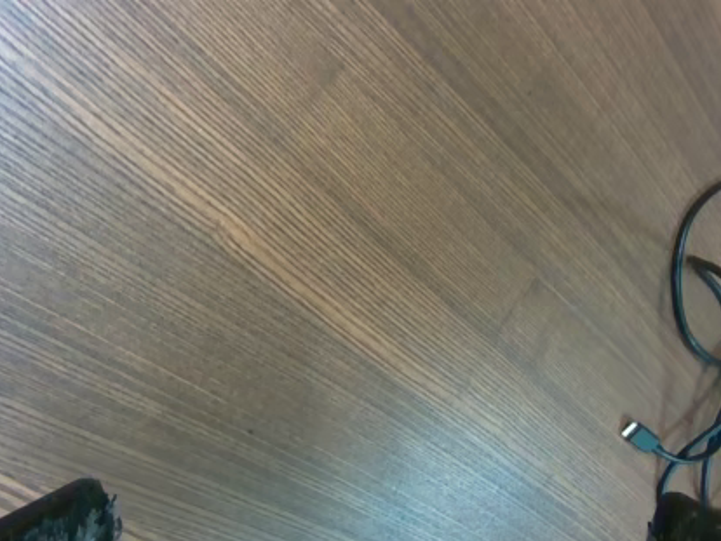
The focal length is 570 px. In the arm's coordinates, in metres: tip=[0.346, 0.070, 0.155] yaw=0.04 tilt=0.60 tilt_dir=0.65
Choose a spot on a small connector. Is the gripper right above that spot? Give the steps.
Small connector: at (636, 434)
Where the gripper would land: (190, 347)
Offset right in the picture ≈ 0.309 m
Offset up in the picture ≈ -0.089 m
Picture right, in the arm's axes = (cos(yaw), sin(yaw)) = (cos(0.04), sin(0.04)) = (0.999, 0.040)
Picture up, in the arm's axes = (-sin(yaw), cos(yaw)) = (-0.040, 0.999)
Move = offset right × picture right + offset up × picture up = 0.309 × (0.999, 0.040) + (-0.089) × (-0.040, 0.999) = (0.312, -0.077) m
Goal = tip + move = (0.346, 0.070) + (0.312, -0.077) = (0.658, -0.007) m
Distance to move = √(0.312² + (-0.077)²) = 0.321 m
Lined up (within 0.02 m)? 0.321 ≥ 0.02, so no
